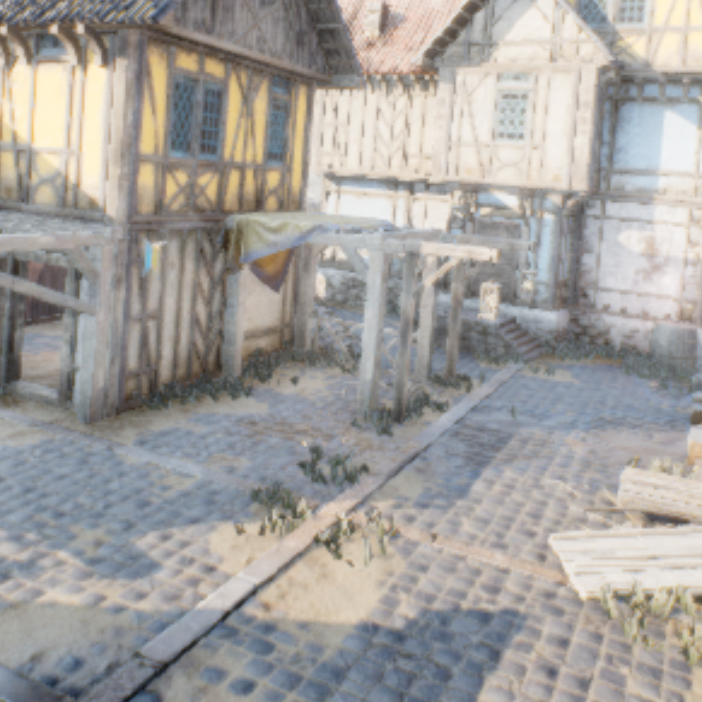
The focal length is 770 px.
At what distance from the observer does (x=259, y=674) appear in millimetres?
6663

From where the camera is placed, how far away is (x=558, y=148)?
18341 mm

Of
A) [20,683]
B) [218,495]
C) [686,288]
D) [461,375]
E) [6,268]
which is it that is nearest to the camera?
[20,683]

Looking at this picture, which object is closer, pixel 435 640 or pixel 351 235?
pixel 435 640

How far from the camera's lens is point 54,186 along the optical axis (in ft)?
38.4

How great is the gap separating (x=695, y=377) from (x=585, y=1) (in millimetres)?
9244

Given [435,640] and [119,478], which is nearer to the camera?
[435,640]

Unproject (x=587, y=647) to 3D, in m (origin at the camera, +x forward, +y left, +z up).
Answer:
(7.45, -2.06, -2.49)

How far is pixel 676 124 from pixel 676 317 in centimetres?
467

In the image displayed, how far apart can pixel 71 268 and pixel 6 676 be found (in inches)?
268

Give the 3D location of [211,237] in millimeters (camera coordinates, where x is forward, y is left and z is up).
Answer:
(13480, 2494, 2092)

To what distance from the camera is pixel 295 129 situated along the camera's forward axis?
15336mm

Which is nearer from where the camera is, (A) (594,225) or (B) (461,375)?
(B) (461,375)

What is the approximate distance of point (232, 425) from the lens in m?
12.2

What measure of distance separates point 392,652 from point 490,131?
14802 millimetres

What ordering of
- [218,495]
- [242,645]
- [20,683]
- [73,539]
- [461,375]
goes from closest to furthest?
[20,683], [242,645], [73,539], [218,495], [461,375]

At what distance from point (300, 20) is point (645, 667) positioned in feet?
39.5

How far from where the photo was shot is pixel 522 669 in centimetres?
706

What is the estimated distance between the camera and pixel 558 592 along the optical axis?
8324mm

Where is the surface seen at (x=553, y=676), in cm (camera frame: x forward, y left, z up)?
(700, -165, -256)

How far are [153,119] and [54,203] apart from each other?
205cm

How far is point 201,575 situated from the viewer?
7.99 m

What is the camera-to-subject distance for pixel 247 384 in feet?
47.4
